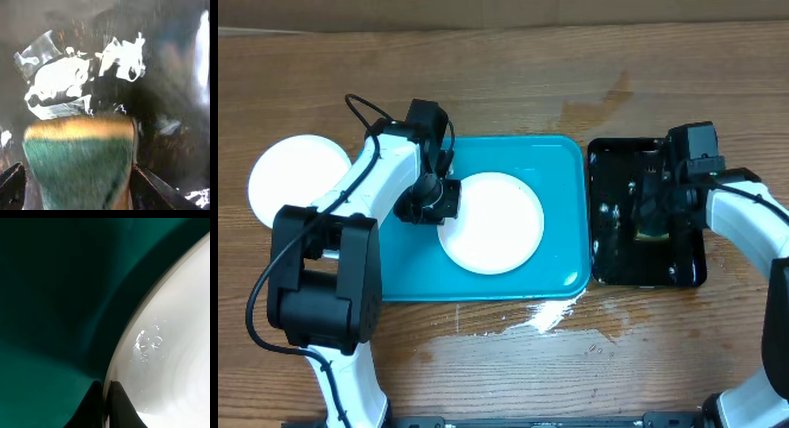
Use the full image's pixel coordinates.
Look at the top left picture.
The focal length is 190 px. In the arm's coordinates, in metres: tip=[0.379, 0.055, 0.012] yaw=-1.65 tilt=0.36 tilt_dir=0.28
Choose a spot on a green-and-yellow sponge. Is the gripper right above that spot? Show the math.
Green-and-yellow sponge: at (78, 151)
Spot straight below the gripper: (76, 173)
Error right in the picture: about 0.004 m
Error up in the picture: about 0.016 m
Picture right, in the arm's axes = (cos(yaw), sin(yaw)) = (cos(-1.65), sin(-1.65)) = (-0.079, -0.997)
Picture up, in the arm's axes = (-sin(yaw), cos(yaw)) = (0.997, -0.079)
Move = error right * picture right + error up * picture up = 0.004 * (-0.079, -0.997) + 0.016 * (0.997, -0.079) = (0.016, -0.005) m
Goal = tip + move = (0.379, 0.055) + (0.016, -0.005) = (0.395, 0.050) m
Distance to move = sqrt(0.016^2 + (-0.005)^2) = 0.017 m
Lined up (within 0.02 m)? 0.017 < 0.02, so yes
